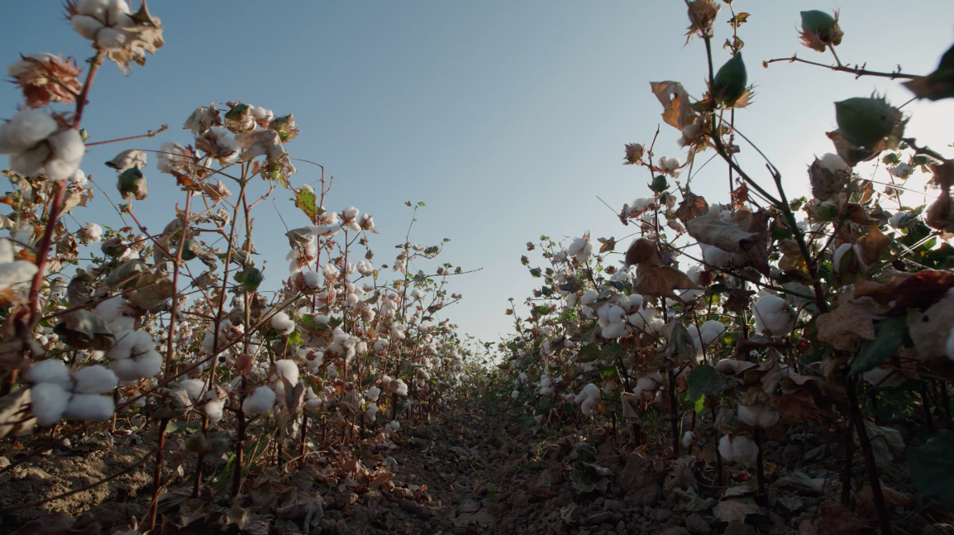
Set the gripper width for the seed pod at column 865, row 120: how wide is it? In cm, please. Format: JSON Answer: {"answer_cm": 3.2}
